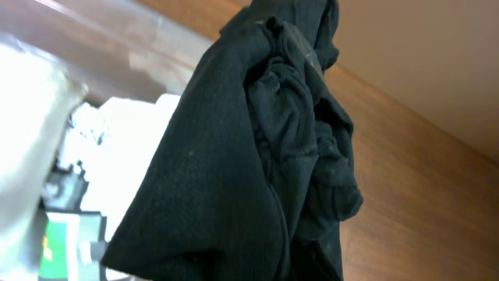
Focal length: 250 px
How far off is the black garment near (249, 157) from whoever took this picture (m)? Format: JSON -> {"answer_m": 0.072}
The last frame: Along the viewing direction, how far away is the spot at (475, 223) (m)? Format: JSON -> {"answer_m": 0.561}
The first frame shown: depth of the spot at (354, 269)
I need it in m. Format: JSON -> {"answer_m": 0.396}
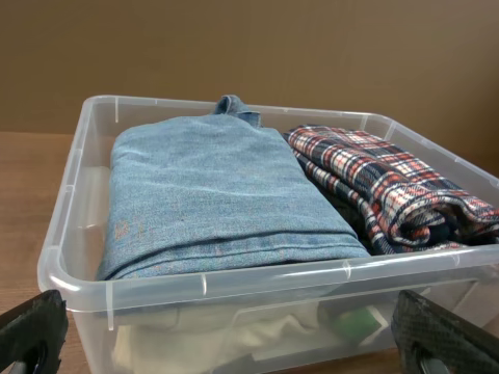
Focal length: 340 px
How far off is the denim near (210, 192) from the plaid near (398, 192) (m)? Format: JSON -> {"answer_m": 0.141}
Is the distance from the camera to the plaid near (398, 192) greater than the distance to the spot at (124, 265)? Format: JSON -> {"answer": true}
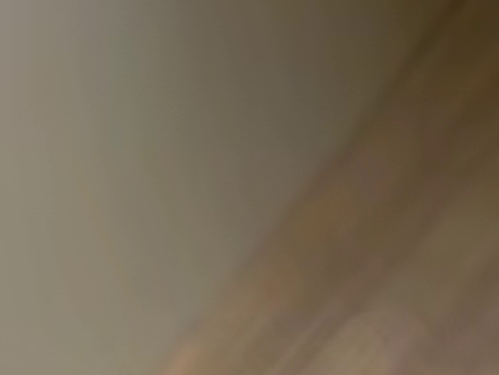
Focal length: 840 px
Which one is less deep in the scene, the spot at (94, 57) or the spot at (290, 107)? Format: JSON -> {"answer": "spot at (94, 57)"}
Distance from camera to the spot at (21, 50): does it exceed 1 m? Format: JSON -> {"answer": false}
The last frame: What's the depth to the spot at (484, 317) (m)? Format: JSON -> {"answer_m": 0.578}
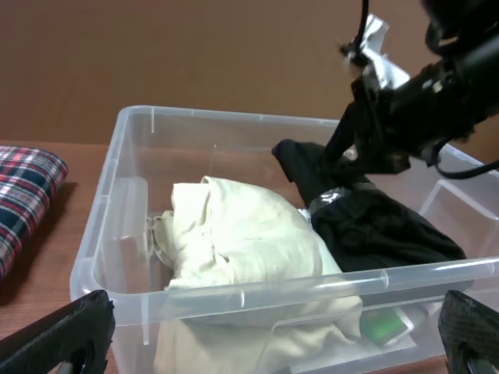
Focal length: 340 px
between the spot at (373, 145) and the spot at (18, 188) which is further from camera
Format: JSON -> {"answer": "spot at (18, 188)"}
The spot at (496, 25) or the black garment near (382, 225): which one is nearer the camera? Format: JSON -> {"answer": "spot at (496, 25)"}
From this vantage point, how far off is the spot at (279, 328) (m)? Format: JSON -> {"answer_m": 0.200}
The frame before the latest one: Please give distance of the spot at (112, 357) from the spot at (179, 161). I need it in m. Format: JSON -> {"answer_m": 0.173}
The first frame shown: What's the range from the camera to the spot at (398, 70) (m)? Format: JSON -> {"answer_m": 0.458}
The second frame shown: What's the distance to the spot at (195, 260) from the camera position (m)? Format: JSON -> {"answer_m": 0.196}
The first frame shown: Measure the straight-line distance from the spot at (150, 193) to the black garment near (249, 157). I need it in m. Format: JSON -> {"answer_m": 0.028}
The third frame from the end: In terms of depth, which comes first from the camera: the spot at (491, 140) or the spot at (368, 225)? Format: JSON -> {"answer": "spot at (368, 225)"}
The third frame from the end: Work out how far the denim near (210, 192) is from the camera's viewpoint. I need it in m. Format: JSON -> {"answer_m": 0.249}
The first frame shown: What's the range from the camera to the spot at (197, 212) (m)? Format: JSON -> {"answer_m": 0.061}
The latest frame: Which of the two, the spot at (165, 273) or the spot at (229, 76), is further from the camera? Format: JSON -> {"answer": "spot at (229, 76)"}
